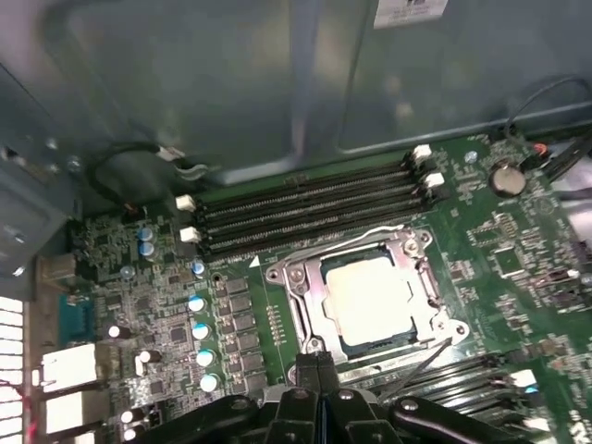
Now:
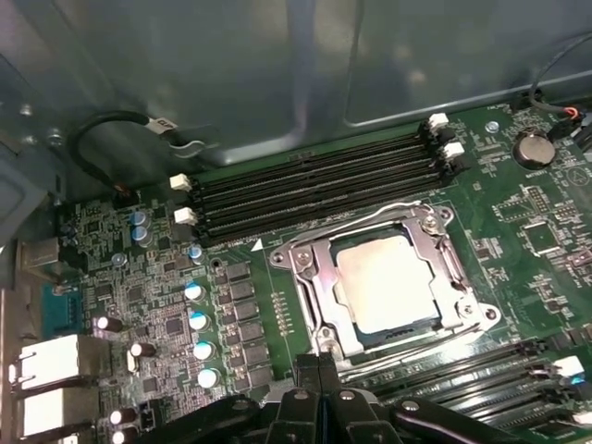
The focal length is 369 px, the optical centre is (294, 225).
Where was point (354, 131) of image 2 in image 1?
[346, 157]
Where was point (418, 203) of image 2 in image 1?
[401, 226]
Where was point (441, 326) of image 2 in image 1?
[417, 340]
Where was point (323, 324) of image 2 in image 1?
[312, 335]
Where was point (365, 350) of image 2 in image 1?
[349, 360]
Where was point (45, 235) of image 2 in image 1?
[60, 248]
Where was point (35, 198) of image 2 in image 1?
[57, 221]
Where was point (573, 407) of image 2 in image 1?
[525, 413]
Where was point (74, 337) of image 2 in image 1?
[92, 346]
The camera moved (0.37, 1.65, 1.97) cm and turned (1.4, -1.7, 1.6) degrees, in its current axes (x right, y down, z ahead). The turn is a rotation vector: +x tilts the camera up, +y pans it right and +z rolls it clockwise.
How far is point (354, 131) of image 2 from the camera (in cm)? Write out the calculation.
In image 1: (346, 157)
Lens distortion: small
Without the rotation = (346, 157) rotated by (-1.4, 1.7, -1.6) degrees = (355, 164)
Shift in y = 164 - 131 = 33 px
Pixels from centre = 164 - 225 = -61 px
Depth = (focal length · move down - pixels from centre · move ahead) / shift = (369 · 1.65 - (-61) · 1.97) / 33 = (608.85 - (-120.17)) / 33 = 729.02 / 33 = 22.1 cm
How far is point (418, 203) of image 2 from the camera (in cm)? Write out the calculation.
In image 1: (401, 226)
Lens distortion: small
Without the rotation = (401, 226) rotated by (-1.4, 1.7, -1.6) degrees = (413, 232)
Shift in y = 232 - 203 = 29 px
Pixels from centre = 232 - 225 = 7 px
Depth = (focal length · move down - pixels from centre · move ahead) / shift = (369 · 1.65 - 7 · 1.97) / 29 = (608.85 - 13.79) / 29 = 595.06 / 29 = 20.5 cm
